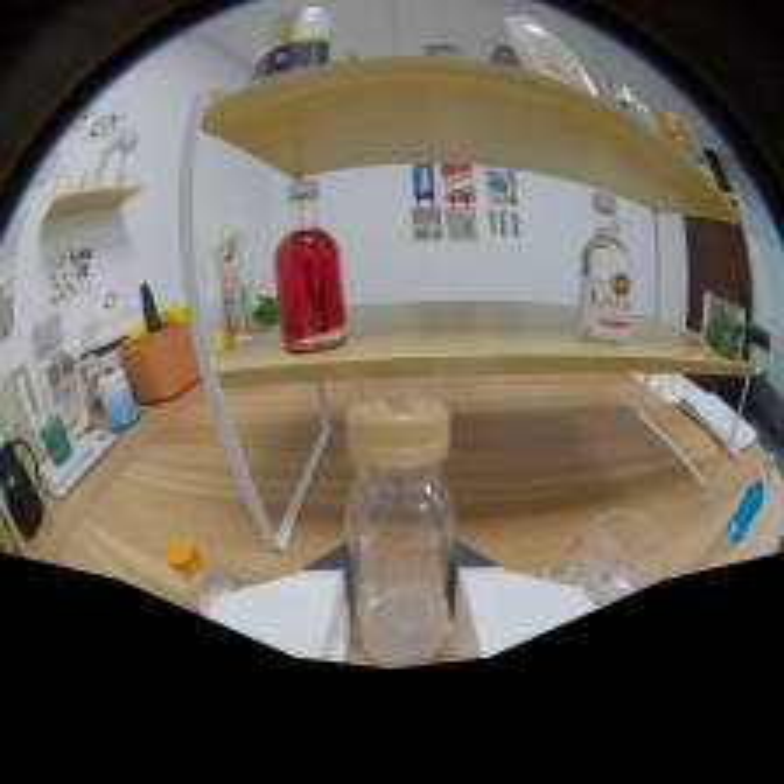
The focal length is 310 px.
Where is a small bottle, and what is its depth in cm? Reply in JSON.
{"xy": [309, 278], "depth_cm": 14.6}
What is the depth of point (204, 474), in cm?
31.3
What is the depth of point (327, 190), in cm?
162.3
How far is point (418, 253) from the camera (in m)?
1.784
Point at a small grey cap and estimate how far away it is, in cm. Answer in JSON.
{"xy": [603, 201], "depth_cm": 12.3}
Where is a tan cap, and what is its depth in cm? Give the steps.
Pixel: (390, 432)
Opposite edges: (348, 434), (446, 434)
Size in the image = 446 - 348 = 98 px
Real size ≈ 2.9 cm
Distance = focal length * real size / size in the image = 310 * 2.9 / 98 = 9.2 cm
